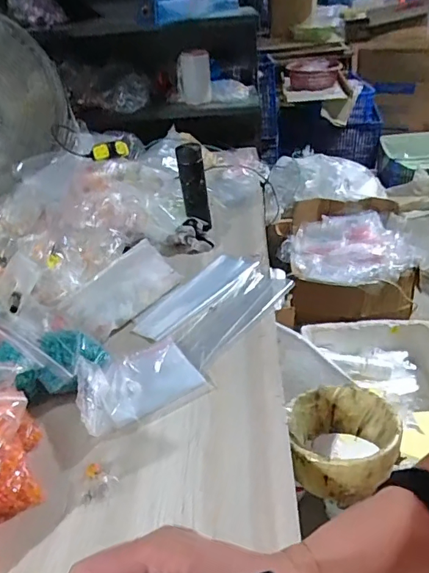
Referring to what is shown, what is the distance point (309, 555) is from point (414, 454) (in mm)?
1140

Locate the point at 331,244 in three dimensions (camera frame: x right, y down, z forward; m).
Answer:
(0.471, -0.167, 1.881)

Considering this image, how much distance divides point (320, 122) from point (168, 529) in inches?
106.34

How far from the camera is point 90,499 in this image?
0.614 m

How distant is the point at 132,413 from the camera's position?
72.1cm

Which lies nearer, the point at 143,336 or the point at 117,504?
the point at 117,504

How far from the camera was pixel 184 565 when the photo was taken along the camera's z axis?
0.219 metres

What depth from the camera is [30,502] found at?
61.5cm

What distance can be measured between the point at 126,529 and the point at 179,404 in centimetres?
20.8

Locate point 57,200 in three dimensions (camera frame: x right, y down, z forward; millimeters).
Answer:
(-407, -220, 1213)

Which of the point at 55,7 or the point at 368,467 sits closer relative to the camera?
the point at 368,467

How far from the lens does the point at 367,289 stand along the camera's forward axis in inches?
68.43

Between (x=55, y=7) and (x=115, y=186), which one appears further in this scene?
(x=55, y=7)

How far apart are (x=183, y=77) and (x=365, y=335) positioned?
993 mm

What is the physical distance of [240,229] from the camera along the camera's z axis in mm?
1164

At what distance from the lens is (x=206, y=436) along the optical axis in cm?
68.1

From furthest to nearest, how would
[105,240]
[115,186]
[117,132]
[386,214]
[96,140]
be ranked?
[386,214]
[117,132]
[96,140]
[115,186]
[105,240]

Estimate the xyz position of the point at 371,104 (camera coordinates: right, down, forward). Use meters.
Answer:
(0.881, -1.016, 2.654)

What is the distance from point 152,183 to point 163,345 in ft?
1.828

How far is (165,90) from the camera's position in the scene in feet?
5.217

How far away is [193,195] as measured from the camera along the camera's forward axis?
3.592 feet

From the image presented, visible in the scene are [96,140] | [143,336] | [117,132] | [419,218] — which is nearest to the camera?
[143,336]

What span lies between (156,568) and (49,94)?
1214 mm
